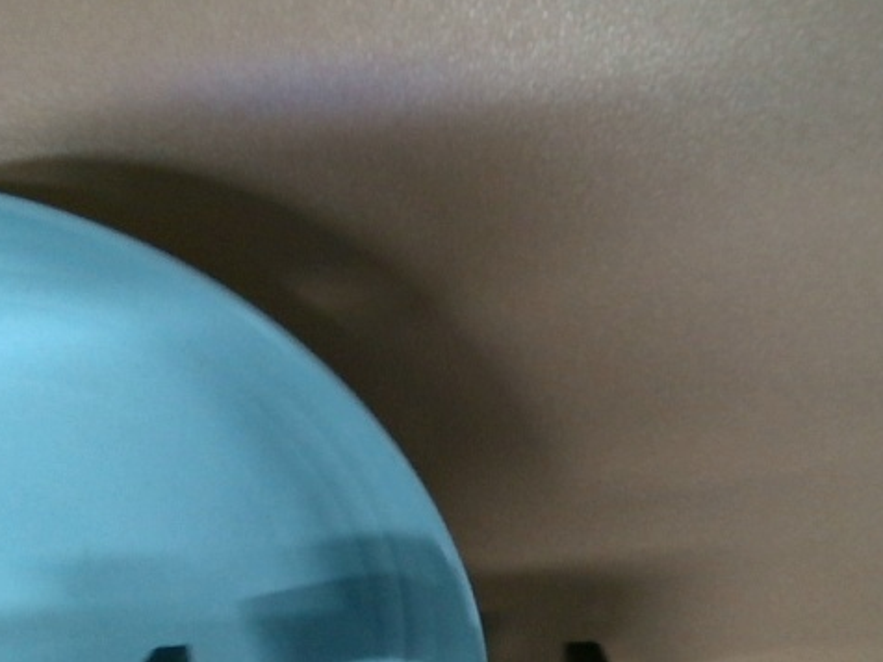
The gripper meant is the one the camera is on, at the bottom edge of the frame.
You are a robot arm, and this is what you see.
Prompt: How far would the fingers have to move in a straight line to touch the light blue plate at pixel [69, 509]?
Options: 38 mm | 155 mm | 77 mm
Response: 77 mm

